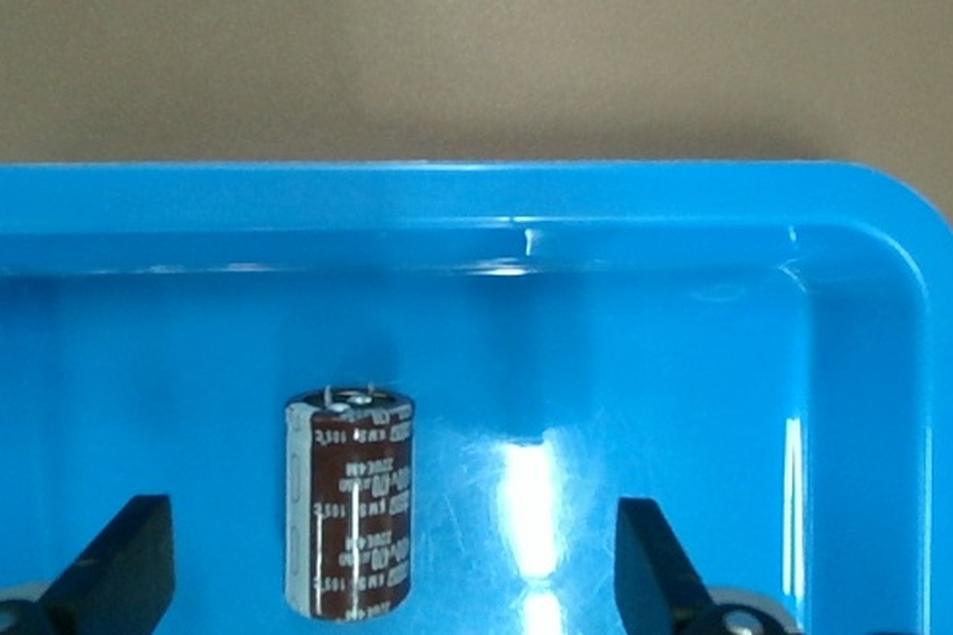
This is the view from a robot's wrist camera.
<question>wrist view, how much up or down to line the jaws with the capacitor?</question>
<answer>Up: 0.3 inches.</answer>
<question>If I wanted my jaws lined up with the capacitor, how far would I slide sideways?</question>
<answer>Left: 0.4 inches.</answer>
